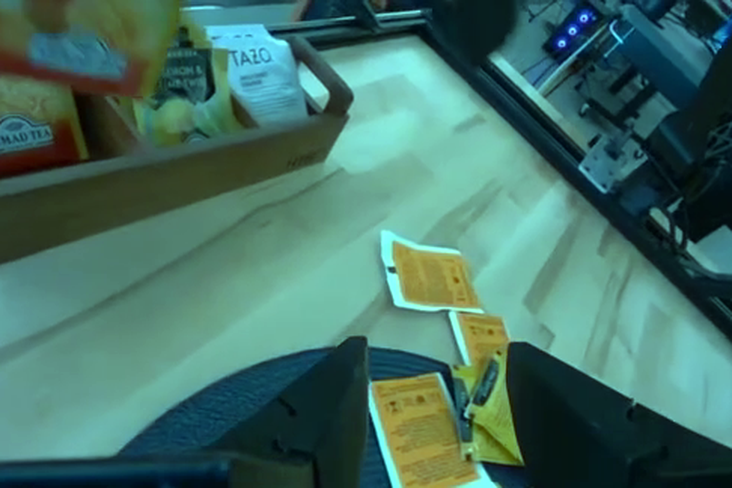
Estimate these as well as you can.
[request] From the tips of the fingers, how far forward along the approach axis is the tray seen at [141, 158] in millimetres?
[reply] 157 mm
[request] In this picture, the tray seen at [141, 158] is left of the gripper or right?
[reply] left
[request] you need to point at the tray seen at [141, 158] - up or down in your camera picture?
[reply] up
